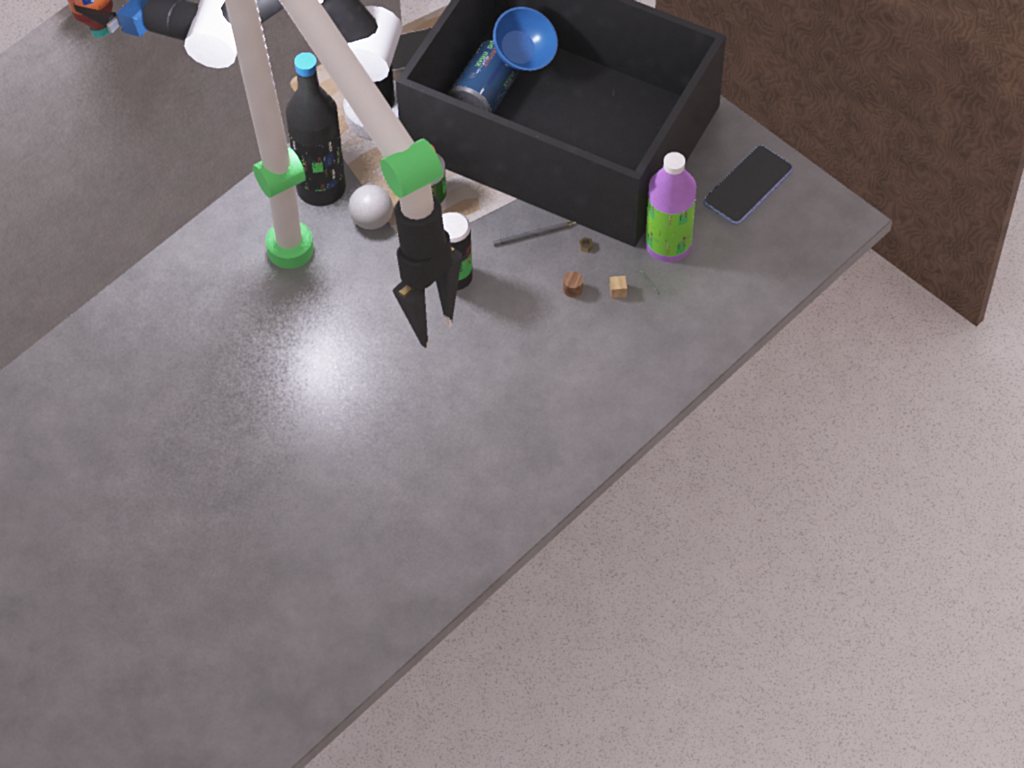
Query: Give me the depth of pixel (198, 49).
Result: 3.73m
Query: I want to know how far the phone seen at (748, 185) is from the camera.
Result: 3.88m
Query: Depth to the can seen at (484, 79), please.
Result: 3.91m
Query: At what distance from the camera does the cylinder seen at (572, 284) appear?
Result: 3.77m
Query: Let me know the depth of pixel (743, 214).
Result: 3.86m
